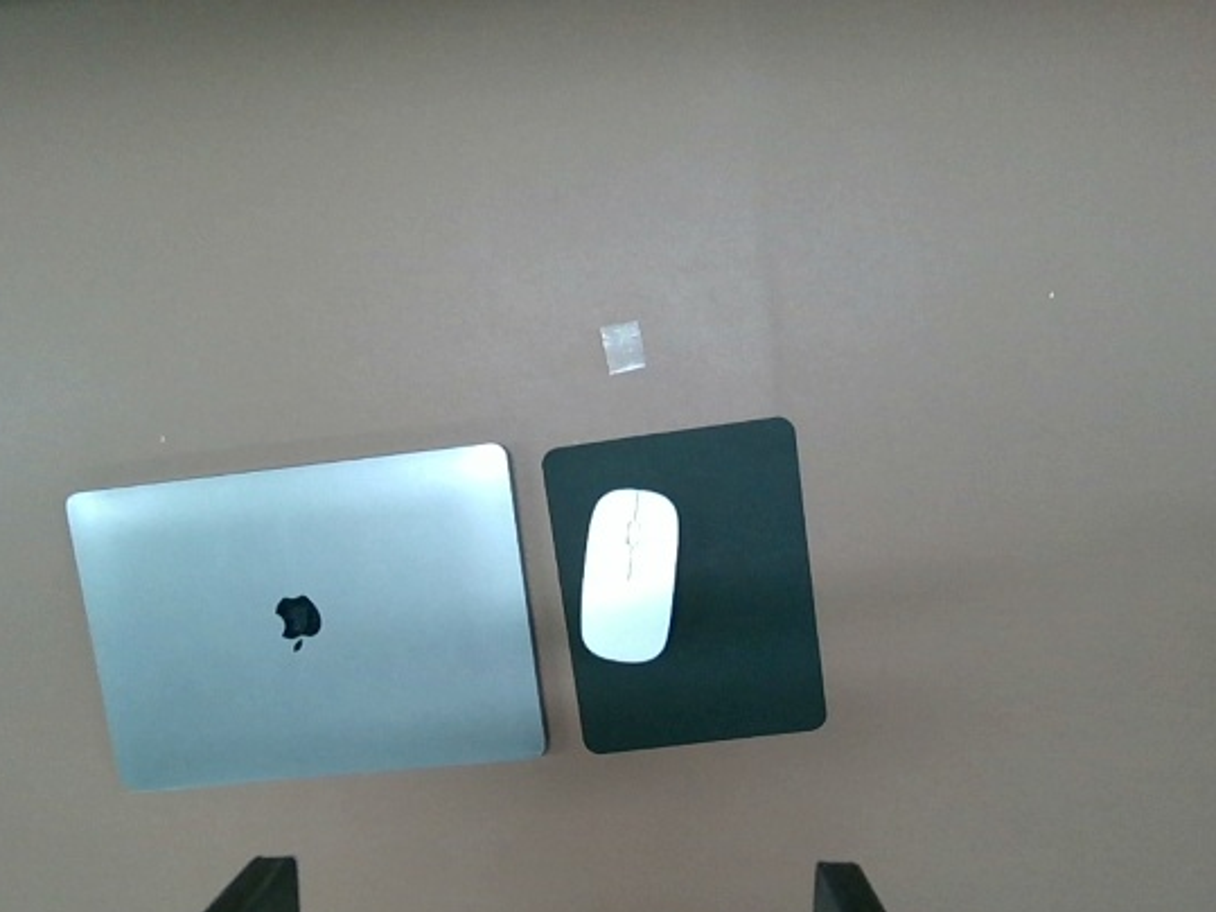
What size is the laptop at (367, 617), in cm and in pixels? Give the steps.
True span ≈ 30.4 cm
Endpoints: (95, 650), (525, 598)
Apparent span = √((525 - 95)² + (650 - 598)²) = 433 px
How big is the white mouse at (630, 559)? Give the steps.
True span ≈ 11.0 cm
Endpoints: (621, 662), (636, 491)
Apparent span = √((636 - 621)² + (662 - 491)²) = 172 px
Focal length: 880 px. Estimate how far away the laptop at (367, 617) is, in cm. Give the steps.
Distance from the camera = focal length · true span / apparent span = 880 · 30.4 / 433 = 61.8 cm
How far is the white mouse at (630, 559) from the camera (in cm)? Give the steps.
Distance from the camera = focal length · true span / apparent span = 880 · 11.0 / 172 = 56.3 cm
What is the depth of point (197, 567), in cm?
58.7
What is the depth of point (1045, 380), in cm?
54.3
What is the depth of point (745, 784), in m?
0.592
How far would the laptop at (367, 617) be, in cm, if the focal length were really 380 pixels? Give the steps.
Distance from the camera = focal length · true span / apparent span = 380 · 30.4 / 433 = 26.7 cm
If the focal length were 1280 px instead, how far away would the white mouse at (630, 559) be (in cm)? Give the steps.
Distance from the camera = focal length · true span / apparent span = 1280 · 11.0 / 172 = 81.9 cm
